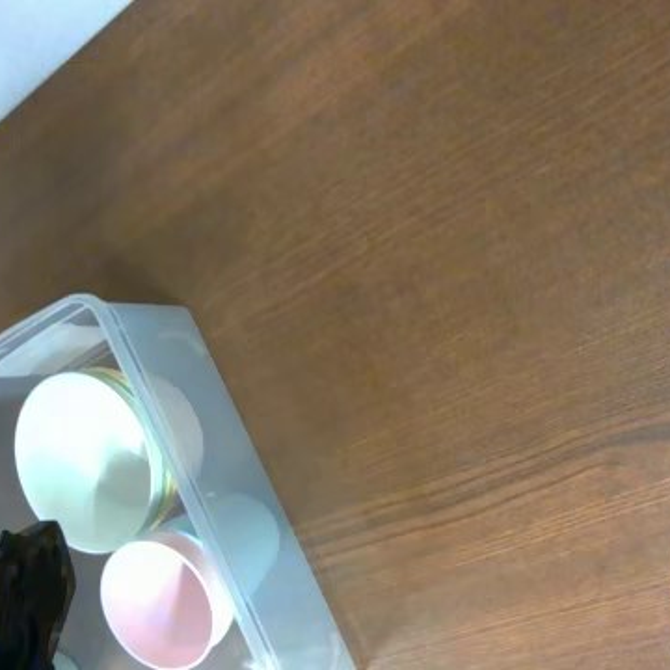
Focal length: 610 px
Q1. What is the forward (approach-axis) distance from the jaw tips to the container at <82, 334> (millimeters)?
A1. Approximately 289 mm.

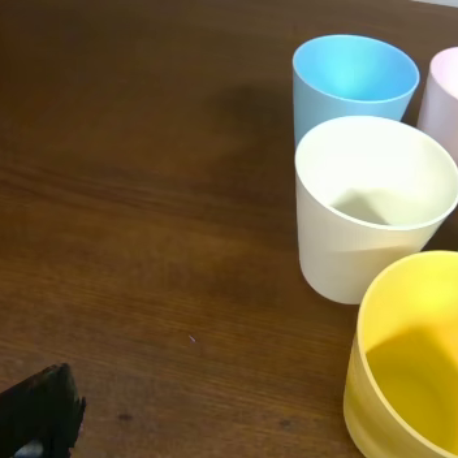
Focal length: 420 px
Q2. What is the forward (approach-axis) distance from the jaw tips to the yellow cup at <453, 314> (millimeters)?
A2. Approximately 80 mm.

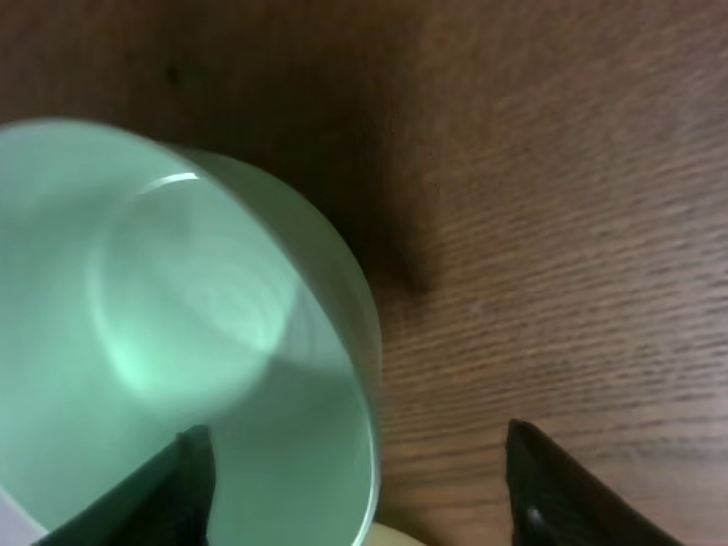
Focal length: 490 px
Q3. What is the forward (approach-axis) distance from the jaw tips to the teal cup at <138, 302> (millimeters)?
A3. Approximately 61 mm.

